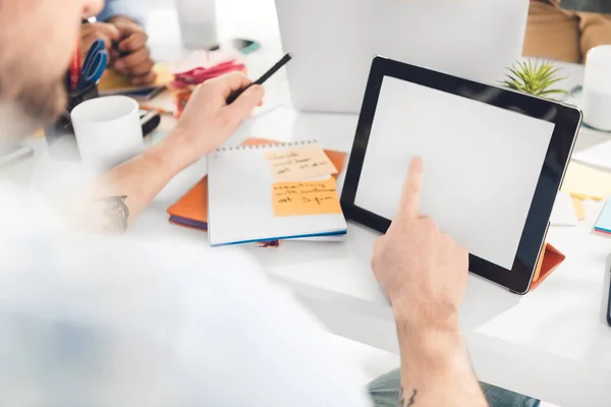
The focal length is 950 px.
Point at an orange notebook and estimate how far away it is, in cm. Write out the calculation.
Pixel: (199, 193)
Edge pixels: (170, 216), (343, 153)
Size in pixels = sqrt((343 - 170)^2 + (216 - 153)^2) = 184 px
Physical size ≈ 21.1 cm
Depth = focal length * physical size / size in pixels = 950 * 21.1 / 184 = 108.9 cm
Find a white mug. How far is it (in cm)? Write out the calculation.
Pixel: (107, 131)
Edge pixels: (98, 171), (116, 96)
Size in pixels = sqrt((116 - 98)^2 + (171 - 96)^2) = 77 px
Physical size ≈ 9.2 cm
Depth = focal length * physical size / size in pixels = 950 * 9.2 / 77 = 113.5 cm
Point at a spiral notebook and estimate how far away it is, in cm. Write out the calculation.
Pixel: (260, 199)
Edge pixels: (208, 185), (343, 217)
Size in pixels = sqrt((343 - 208)^2 + (217 - 185)^2) = 139 px
Physical size ≈ 15.8 cm
Depth = focal length * physical size / size in pixels = 950 * 15.8 / 139 = 108.0 cm
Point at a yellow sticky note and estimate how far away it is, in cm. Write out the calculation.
Pixel: (306, 197)
Edge pixels: (272, 198), (338, 197)
Size in pixels = sqrt((338 - 272)^2 + (198 - 197)^2) = 66 px
Physical size ≈ 7.6 cm
Depth = focal length * physical size / size in pixels = 950 * 7.6 / 66 = 109.4 cm
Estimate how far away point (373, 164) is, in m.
1.066
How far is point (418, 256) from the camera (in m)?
0.971
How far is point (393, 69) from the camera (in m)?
1.039
